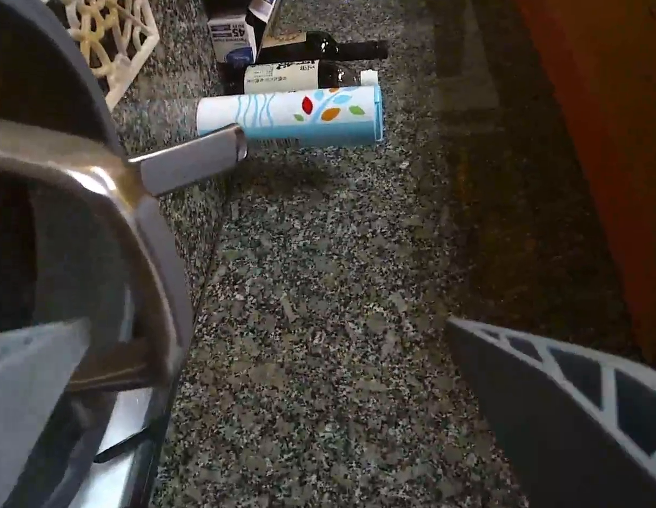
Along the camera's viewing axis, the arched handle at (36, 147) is 3.5 in out.
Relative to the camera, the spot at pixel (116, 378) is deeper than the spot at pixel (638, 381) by 1.9 in.
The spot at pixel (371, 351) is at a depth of 21.4 in.
